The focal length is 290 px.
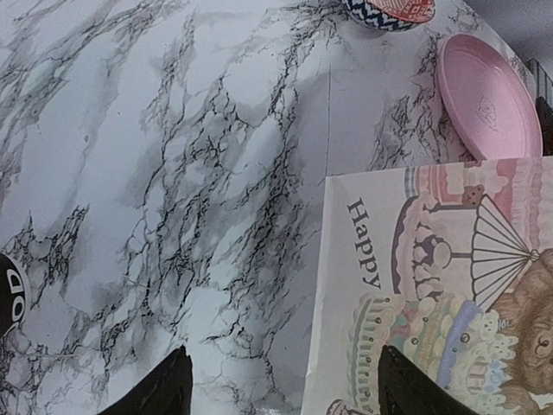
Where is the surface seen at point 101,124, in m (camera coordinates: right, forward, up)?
(-0.145, 0.197, 0.071)

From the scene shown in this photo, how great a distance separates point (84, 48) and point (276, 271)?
26.6 centimetres

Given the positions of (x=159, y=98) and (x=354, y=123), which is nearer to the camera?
(x=159, y=98)

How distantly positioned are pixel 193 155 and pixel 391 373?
192 mm

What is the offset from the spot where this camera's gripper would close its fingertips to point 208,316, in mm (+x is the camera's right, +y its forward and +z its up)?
(-54, 105, -21)

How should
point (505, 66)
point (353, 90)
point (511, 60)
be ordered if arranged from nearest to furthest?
point (353, 90) → point (505, 66) → point (511, 60)

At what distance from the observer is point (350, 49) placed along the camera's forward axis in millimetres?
255

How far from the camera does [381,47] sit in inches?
10.43

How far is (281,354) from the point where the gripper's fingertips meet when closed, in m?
0.125

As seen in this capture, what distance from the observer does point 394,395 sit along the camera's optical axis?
0.076m

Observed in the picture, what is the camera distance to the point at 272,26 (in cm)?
24.0

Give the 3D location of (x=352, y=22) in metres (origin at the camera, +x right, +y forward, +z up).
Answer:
(0.076, 0.262, 0.205)

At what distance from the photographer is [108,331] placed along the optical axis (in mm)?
180

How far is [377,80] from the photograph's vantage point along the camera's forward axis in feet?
0.840

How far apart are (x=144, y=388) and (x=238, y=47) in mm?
257

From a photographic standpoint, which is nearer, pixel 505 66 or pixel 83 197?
pixel 83 197

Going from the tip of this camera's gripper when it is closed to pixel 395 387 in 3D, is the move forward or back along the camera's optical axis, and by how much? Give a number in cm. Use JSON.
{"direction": "back", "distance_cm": 1.8}

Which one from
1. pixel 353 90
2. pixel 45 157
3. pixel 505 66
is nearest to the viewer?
pixel 45 157

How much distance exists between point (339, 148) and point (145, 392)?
21.9 cm

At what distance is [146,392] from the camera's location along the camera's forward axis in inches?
2.46

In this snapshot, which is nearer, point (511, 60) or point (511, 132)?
point (511, 132)

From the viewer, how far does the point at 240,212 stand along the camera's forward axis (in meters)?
0.213

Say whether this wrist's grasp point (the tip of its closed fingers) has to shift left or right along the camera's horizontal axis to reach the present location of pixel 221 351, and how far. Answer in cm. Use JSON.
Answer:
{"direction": "left", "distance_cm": 4.6}

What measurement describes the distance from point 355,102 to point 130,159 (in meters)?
0.197

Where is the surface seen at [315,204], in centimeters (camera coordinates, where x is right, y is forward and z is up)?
(2.6, 22.6, 0.7)

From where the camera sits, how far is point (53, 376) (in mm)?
162

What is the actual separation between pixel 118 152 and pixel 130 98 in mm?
48
